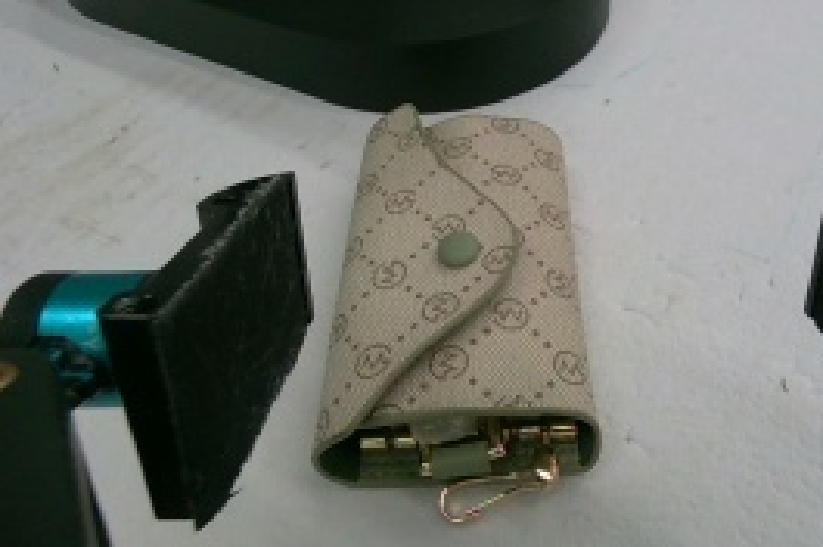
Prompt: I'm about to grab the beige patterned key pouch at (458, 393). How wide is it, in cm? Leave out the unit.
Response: 5.7

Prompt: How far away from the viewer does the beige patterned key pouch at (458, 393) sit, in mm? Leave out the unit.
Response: 141

